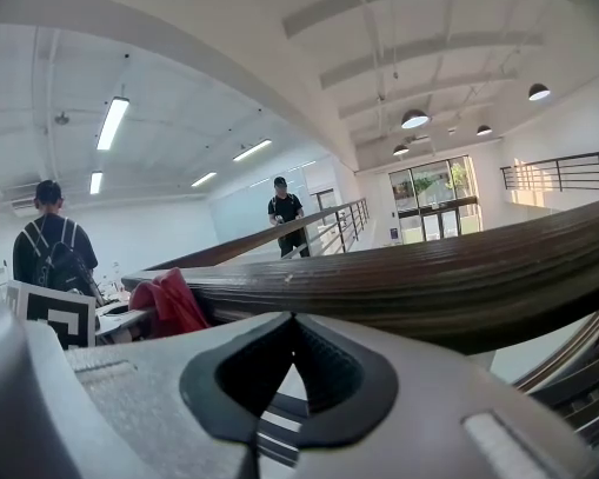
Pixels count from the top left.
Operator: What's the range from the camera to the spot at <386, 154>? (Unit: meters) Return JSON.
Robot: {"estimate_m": 6.16}
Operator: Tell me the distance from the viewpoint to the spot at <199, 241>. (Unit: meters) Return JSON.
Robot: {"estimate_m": 6.22}
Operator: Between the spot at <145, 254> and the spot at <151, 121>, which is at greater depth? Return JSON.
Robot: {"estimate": "spot at <145, 254>"}
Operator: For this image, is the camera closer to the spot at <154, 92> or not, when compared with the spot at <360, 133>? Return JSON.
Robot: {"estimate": true}
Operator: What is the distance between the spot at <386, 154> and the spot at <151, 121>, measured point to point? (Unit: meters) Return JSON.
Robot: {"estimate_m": 7.49}
